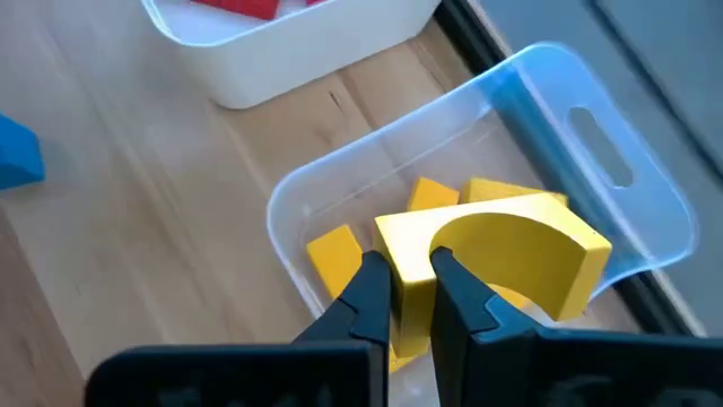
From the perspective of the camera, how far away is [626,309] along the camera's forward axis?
0.264m

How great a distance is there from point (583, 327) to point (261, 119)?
269 millimetres

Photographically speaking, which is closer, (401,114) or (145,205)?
(145,205)

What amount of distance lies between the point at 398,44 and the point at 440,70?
0.038m

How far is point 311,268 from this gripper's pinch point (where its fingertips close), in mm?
136

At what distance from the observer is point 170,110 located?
24.4cm

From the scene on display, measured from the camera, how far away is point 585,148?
0.232 metres

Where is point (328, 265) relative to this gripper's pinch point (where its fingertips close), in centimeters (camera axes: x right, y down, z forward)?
(-3.4, 1.8, 11.2)

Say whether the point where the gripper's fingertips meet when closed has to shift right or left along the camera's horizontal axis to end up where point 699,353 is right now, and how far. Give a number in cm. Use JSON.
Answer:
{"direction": "right", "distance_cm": 2.2}

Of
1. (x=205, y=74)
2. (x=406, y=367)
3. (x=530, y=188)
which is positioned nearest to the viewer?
(x=205, y=74)

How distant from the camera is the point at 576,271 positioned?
0.100 m

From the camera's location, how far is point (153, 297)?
21.8cm

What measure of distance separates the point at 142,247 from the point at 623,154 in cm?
29.3

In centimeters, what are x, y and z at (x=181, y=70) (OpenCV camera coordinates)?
(-12.8, -9.3, 25.1)

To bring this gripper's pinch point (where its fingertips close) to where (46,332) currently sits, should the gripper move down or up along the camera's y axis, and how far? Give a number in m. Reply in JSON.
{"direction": "down", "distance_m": 0.054}

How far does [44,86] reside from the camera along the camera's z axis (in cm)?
23.4

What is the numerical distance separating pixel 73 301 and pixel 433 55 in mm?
292

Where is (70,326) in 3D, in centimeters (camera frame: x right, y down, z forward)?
(-17.0, 6.9, 20.7)

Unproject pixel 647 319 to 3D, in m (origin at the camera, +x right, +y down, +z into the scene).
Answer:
(0.198, 0.080, 0.254)

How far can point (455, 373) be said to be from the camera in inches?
2.51

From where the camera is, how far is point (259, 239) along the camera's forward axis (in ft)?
0.771

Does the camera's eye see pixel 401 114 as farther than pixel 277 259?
Yes

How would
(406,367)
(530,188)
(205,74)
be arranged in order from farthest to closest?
(530,188)
(406,367)
(205,74)

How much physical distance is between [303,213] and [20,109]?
0.620ft

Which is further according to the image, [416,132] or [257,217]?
[416,132]

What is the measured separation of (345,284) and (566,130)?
17.4cm

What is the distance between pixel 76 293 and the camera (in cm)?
21.1
